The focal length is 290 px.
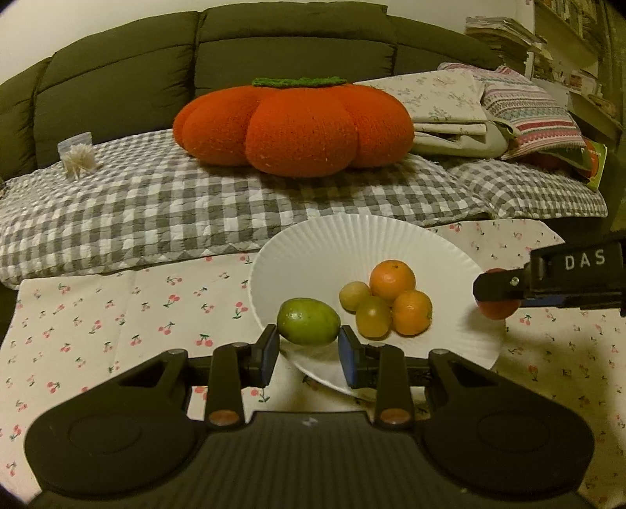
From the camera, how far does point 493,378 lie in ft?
0.227

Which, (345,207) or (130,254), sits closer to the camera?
(130,254)

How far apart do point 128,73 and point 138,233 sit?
0.644 m

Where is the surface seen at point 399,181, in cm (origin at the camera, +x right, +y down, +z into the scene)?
(12.2, -11.0, 37.0)

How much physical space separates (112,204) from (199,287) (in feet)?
0.524

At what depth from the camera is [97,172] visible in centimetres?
38.1

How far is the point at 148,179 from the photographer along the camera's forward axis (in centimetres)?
31.8

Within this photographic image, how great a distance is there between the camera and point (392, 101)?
347mm

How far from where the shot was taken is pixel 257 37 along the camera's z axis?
0.617m

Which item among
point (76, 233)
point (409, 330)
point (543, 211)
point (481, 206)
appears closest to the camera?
point (409, 330)

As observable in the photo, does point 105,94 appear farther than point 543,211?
Yes

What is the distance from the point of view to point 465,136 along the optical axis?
46.8cm

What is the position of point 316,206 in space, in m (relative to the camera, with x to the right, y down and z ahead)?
(0.009, -0.063, 0.325)

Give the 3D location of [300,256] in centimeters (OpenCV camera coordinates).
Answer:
(-0.7, -0.6, 25.7)

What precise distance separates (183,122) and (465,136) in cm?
49.4

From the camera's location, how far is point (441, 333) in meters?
0.211

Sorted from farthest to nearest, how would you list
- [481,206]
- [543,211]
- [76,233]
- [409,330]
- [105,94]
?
[105,94], [543,211], [481,206], [76,233], [409,330]

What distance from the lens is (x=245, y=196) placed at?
0.315m

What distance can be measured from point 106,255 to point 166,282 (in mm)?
86

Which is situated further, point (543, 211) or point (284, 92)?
point (543, 211)

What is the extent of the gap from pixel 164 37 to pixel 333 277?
838 mm

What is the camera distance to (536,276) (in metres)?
0.102

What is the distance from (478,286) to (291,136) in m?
0.226
